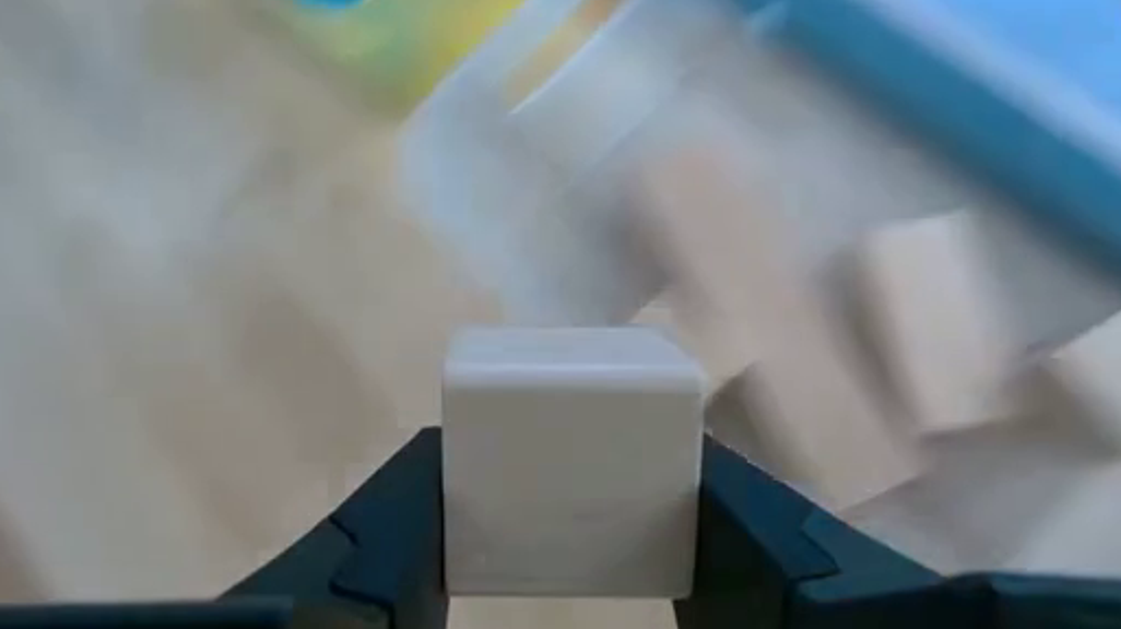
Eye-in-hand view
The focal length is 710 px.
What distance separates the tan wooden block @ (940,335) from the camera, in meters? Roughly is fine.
0.22 meters or so.
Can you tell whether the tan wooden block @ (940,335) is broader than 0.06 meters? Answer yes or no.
No.
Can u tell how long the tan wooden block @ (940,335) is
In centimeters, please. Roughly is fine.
About 6 centimeters.
